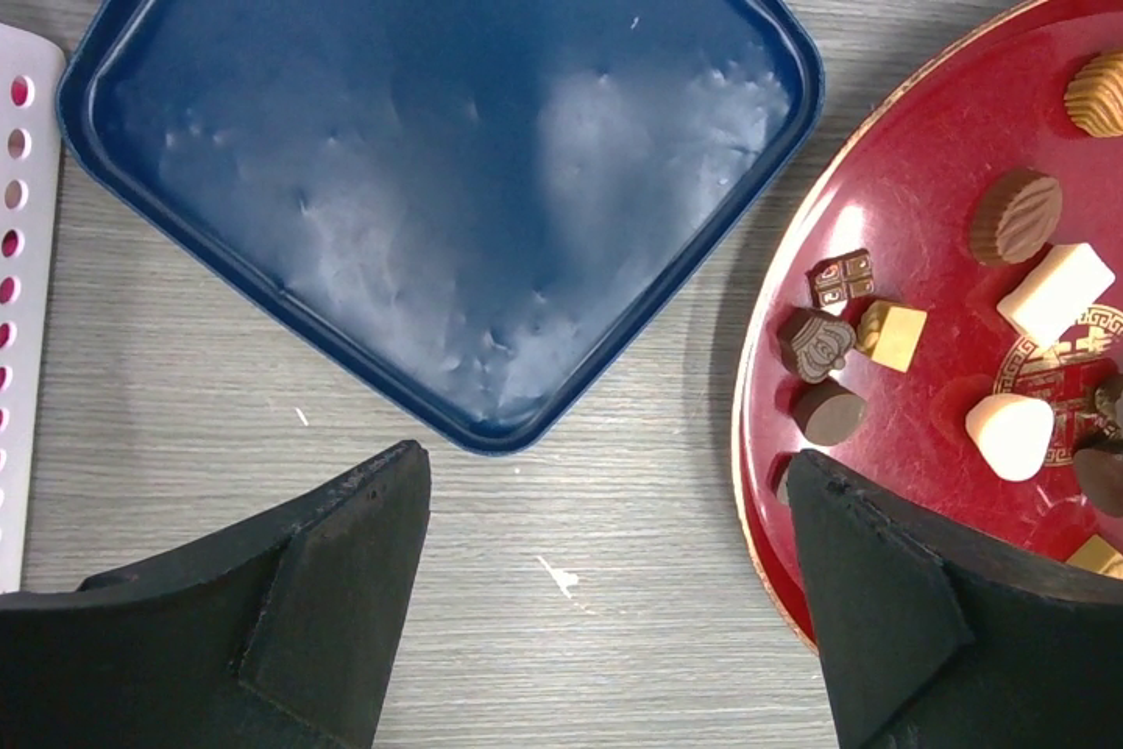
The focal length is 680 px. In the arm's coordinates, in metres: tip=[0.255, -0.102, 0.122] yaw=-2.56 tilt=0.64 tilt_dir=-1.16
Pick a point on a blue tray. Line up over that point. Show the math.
Blue tray: pixel (459, 172)
Where the gripper would land: (573, 356)
Gap right in the image ≈ -0.039 m
Gap up in the image ≈ 0.066 m
Image right, in the arm's axes = (cos(yaw), sin(yaw)) = (cos(-2.56), sin(-2.56)) = (-0.836, -0.549)
Image up, in the arm's axes = (-sin(yaw), cos(yaw)) = (0.549, -0.836)
Move = gap right · image right + gap up · image up = -0.039 · (-0.836, -0.549) + 0.066 · (0.549, -0.836) = (0.069, -0.034) m
New position = tip + move = (0.255, -0.102) + (0.069, -0.034) = (0.324, -0.136) m
Length of the move = √(0.069² + (-0.034)²) = 0.077 m
Lined up before moving (within 0.02 m)? 0.077 ≥ 0.02, so no
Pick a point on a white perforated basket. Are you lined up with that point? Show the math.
White perforated basket: pixel (8, 61)
Where the gripper would land: (573, 356)
Gap right in the image ≈ -0.158 m
Gap up in the image ≈ 0.093 m
Image right, in the arm's axes = (cos(yaw), sin(yaw)) = (cos(-2.56), sin(-2.56)) = (-0.836, -0.549)
Image up, in the arm's axes = (-sin(yaw), cos(yaw)) = (0.549, -0.836)
Move = gap right · image right + gap up · image up = -0.158 · (-0.836, -0.549) + 0.093 · (0.549, -0.836) = (0.183, 0.009) m
New position = tip + move = (0.255, -0.102) + (0.183, 0.009) = (0.438, -0.093) m
Length of the move = √(0.183² + 0.009²) = 0.183 m
Lined up (within 0.02 m)? 0.183 ≥ 0.02, so no
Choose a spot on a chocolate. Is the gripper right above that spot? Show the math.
Chocolate: pixel (1019, 211)
Where the gripper would land: (573, 356)
Gap right in the image ≈ 0.159 m
Gap up in the image ≈ 0.054 m
Image right, in the arm's axes = (cos(yaw), sin(yaw)) = (cos(-2.56), sin(-2.56)) = (-0.836, -0.549)
Image up, in the arm's axes = (-sin(yaw), cos(yaw)) = (0.549, -0.836)
Move = gap right · image right + gap up · image up = 0.159 · (-0.836, -0.549) + 0.054 · (0.549, -0.836) = (-0.103, -0.132) m
New position = tip + move = (0.255, -0.102) + (-0.103, -0.132) = (0.152, -0.234) m
Length of the move = √((-0.103)² + (-0.132)²) = 0.167 m
Lined up (within 0.02 m)? 0.167 ≥ 0.02, so no
